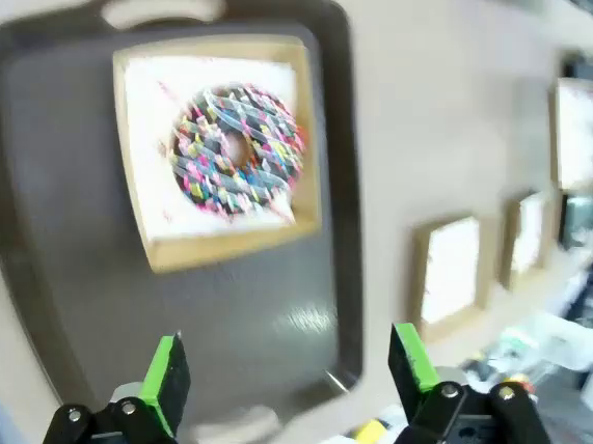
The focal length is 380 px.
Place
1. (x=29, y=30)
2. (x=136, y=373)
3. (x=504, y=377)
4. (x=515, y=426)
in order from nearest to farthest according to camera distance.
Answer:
(x=515, y=426) → (x=29, y=30) → (x=136, y=373) → (x=504, y=377)

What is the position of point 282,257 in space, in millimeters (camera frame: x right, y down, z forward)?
(-12, 31, 324)

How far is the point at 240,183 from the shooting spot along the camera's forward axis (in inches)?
9.73

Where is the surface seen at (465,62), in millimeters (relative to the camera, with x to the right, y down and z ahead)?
(198, -186, 381)

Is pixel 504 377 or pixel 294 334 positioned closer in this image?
pixel 294 334

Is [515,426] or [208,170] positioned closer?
[515,426]

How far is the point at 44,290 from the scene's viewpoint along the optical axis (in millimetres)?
236

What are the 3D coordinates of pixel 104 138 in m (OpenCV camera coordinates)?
(-0.136, -0.059, 0.237)

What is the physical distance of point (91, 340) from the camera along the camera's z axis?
0.858 feet

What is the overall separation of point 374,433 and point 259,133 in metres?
0.647

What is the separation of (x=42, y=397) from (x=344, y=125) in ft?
1.161

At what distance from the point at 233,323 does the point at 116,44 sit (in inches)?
9.62

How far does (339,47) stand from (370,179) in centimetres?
13.0

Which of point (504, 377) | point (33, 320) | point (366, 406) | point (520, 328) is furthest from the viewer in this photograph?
point (504, 377)

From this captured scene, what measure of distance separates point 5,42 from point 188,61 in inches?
5.37

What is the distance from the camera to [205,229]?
0.909ft

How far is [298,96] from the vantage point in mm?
267

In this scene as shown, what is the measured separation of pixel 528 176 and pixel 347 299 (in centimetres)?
36.2

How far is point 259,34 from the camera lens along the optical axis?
0.879ft

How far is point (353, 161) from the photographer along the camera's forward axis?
0.307m

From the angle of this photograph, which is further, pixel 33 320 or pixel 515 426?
pixel 33 320

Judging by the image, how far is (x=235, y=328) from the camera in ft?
1.044

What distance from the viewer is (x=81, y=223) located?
0.242 m
